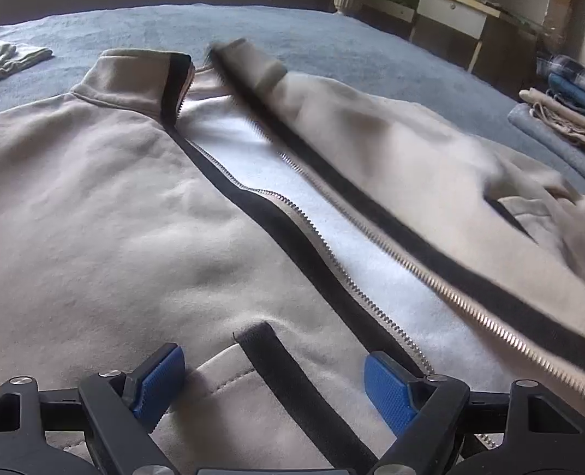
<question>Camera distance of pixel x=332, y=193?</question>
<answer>0.254 metres</answer>
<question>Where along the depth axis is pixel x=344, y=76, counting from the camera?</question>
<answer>0.488 metres</answer>
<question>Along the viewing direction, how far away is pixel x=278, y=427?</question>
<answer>0.131 metres</answer>
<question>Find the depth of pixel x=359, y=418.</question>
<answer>0.141 metres</answer>
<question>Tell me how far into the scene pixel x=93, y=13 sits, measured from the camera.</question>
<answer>0.615 metres</answer>
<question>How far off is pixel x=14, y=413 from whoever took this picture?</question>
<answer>0.073 metres</answer>
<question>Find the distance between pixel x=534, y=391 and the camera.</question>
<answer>0.081 metres</answer>
